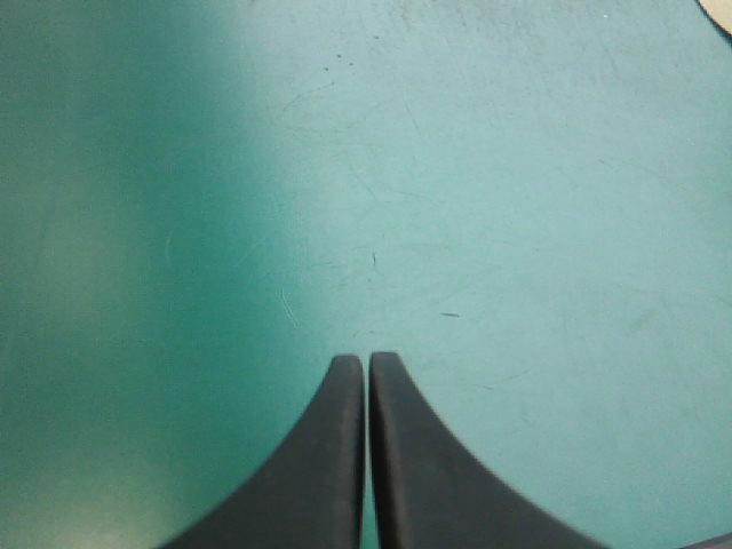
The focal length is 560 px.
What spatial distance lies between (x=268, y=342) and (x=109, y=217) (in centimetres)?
11.9

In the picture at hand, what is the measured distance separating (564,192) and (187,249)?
21.7cm

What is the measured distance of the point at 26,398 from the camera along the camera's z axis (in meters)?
0.280

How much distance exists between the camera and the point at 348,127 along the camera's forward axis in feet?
1.145

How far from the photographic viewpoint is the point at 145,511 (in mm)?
259

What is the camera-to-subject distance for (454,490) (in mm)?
70

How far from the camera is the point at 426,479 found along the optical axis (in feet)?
0.237

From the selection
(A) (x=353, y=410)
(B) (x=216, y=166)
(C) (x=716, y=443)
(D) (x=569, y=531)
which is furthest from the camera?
(B) (x=216, y=166)

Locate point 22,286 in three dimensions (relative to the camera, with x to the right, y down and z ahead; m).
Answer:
(-0.181, 0.021, 0.305)

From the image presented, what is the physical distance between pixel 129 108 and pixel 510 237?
0.804 feet

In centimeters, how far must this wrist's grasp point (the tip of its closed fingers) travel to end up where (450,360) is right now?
17.5

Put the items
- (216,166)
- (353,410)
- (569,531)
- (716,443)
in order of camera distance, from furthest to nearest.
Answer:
(216,166), (716,443), (353,410), (569,531)

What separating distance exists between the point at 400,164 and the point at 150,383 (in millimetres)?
182

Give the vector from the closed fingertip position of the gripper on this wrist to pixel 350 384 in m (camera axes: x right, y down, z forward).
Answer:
(-0.004, -0.007, -0.020)

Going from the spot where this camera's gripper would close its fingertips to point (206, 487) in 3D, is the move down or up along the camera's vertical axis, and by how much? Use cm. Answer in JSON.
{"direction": "down", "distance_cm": 8.0}

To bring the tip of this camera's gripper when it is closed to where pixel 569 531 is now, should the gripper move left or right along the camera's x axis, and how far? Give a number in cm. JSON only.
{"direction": "right", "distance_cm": 2.0}

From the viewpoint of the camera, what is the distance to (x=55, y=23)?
0.385 meters

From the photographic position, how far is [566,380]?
11.14 inches

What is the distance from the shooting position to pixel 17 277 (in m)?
0.307

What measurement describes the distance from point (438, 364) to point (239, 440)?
0.104m

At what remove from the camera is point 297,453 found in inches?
3.12

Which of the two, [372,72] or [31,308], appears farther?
[372,72]

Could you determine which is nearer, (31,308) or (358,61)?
(31,308)

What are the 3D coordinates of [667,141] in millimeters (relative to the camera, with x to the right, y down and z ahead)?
(184, -63, 343)

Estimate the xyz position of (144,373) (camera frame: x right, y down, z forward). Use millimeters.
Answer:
(-109, 64, 285)

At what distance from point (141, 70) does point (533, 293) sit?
0.280 meters
